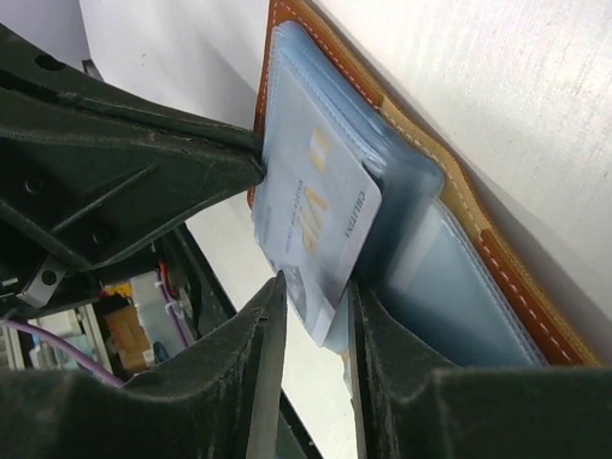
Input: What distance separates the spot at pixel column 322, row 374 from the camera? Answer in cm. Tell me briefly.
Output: Estimated at 21.8 centimeters.
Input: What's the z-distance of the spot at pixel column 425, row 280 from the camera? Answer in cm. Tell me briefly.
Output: Approximately 11.4 centimeters.
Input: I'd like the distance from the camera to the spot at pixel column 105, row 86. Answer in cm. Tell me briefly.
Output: Estimated at 17.0 centimeters.
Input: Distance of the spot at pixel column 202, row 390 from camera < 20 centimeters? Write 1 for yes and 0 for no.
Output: 1
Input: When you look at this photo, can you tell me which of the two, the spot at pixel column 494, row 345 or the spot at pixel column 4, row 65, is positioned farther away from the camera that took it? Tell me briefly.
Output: The spot at pixel column 4, row 65, by depth.
